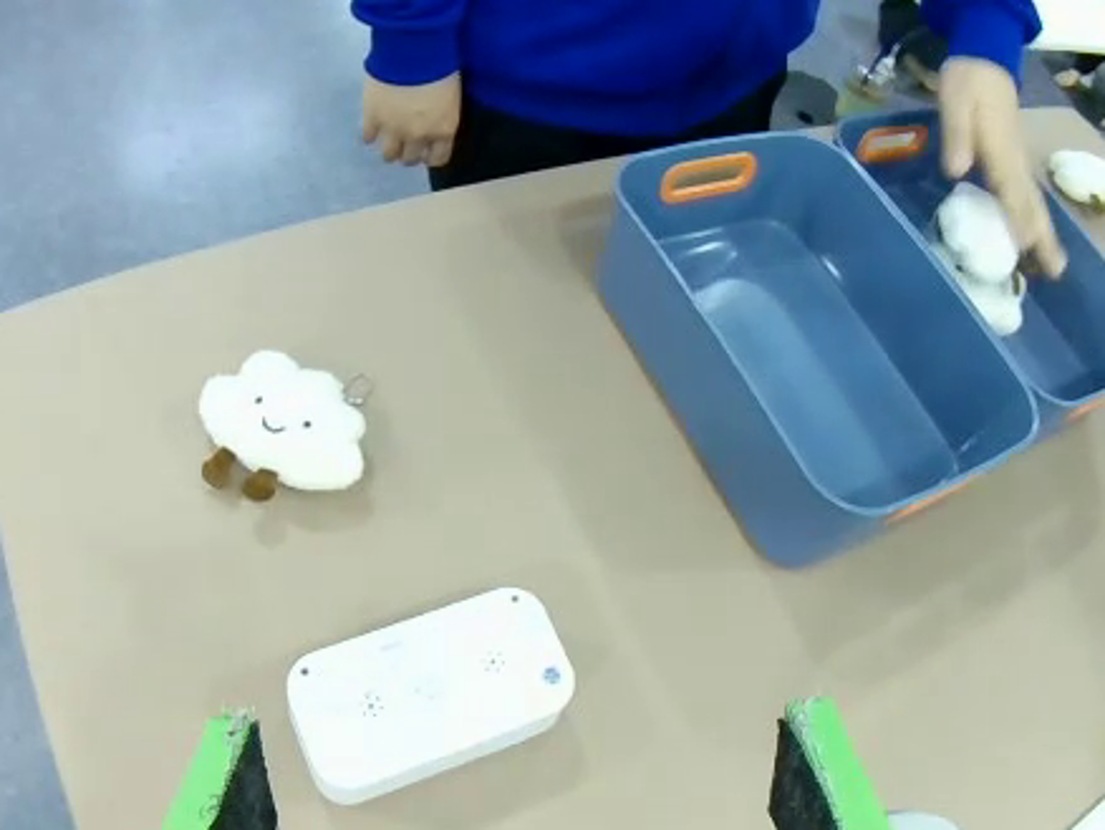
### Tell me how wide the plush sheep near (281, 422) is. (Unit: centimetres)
9.2

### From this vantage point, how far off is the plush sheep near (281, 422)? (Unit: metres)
0.495

